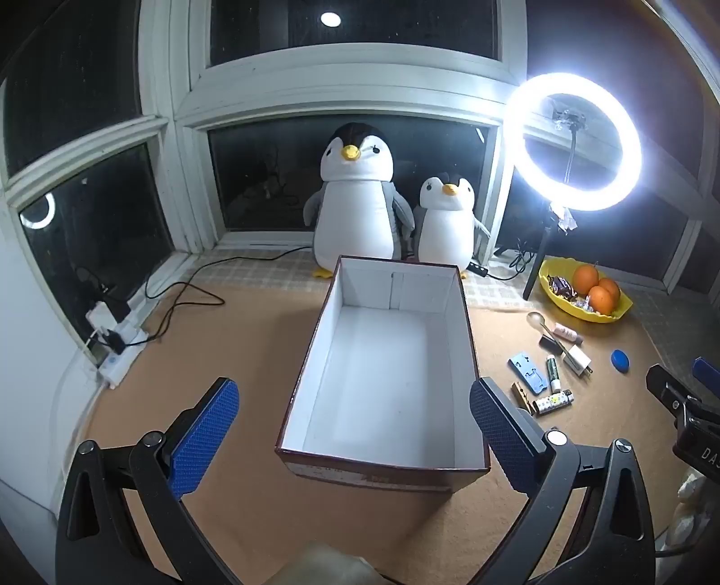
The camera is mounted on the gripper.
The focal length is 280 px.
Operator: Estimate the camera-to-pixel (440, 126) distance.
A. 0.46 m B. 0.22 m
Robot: A
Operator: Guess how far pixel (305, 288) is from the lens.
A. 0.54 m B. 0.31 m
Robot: A
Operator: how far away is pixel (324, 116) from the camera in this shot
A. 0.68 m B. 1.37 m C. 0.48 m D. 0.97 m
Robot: C
